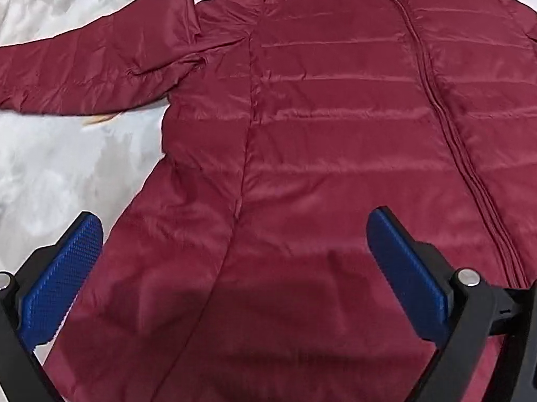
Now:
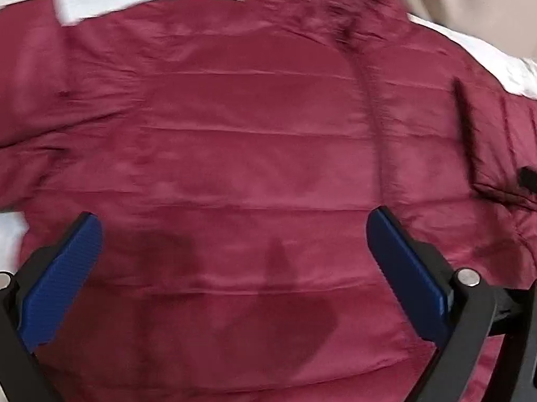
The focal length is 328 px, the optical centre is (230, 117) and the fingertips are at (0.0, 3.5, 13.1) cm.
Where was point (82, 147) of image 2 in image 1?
[212, 59]
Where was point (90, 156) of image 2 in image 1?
[218, 63]
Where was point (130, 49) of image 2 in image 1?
[238, 13]
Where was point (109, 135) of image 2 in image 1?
[230, 53]
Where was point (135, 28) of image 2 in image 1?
[240, 2]
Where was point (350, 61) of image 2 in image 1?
[394, 3]
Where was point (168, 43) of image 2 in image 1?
[263, 8]
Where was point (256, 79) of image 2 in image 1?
[326, 17]
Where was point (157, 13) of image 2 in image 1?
out of view
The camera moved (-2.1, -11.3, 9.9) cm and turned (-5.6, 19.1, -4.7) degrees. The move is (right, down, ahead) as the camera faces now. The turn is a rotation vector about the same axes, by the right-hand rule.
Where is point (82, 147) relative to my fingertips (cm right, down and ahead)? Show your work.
In image 1: (212, 59)
Lens distortion: significant, but it mostly cancels in the depth
With the camera's turn undone = (212, 59) rotated by (5.6, -19.1, 4.7) degrees = (101, 13)
Parallax in y = 13 - 147 = -134 px
Pixels from centre = 13 - 117 = -104 px
Depth = (focal length * move down - pixels from centre * move ahead) / parallax = (328 * (-11.3) - (-104) * 9.9) / (-134) = (-3706.4 - (-1029.6)) / (-134) = -2676.8 / (-134) = 20.0 cm
Right of the camera: about -9.7 cm
Down from the camera: about 2.0 cm
Offset = (right, down, depth) - fingertips = (-9.7, 2.0, 20.0) - (0.0, 3.5, 13.1) = (-9.7, -1.5, 6.9) cm
Is that point where the fingertips would close? no
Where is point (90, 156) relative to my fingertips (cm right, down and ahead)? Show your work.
In image 1: (218, 63)
Lens distortion: small
With the camera's turn undone = (218, 63) rotated by (5.6, -19.1, 4.7) degrees = (108, 18)
Parallax in y = 18 - 156 = -138 px
Pixels from centre = 18 - 117 = -99 px
Depth = (focal length * move down - pixels from centre * move ahead) / parallax = (328 * (-11.3) - (-99) * 9.9) / (-138) = (-3706.4 - (-980.1)) / (-138) = -2726.3 / (-138) = 19.8 cm
Right of the camera: about -9.0 cm
Down from the camera: about 2.5 cm
Offset = (right, down, depth) - fingertips = (-9.0, 2.5, 19.8) - (0.0, 3.5, 13.1) = (-9.0, -1.0, 6.7) cm
Is that point where the fingertips would close? no
